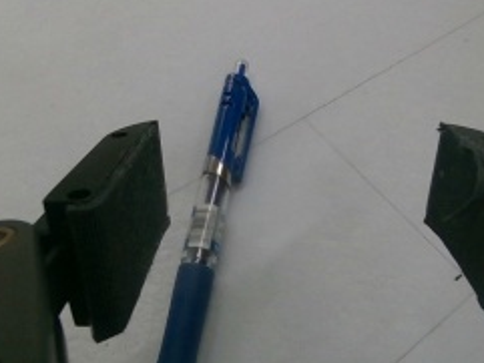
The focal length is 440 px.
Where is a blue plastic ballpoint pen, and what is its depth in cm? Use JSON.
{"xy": [237, 103], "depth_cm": 17.5}
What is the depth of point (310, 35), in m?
0.209
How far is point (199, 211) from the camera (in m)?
0.148
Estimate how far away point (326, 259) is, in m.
0.149
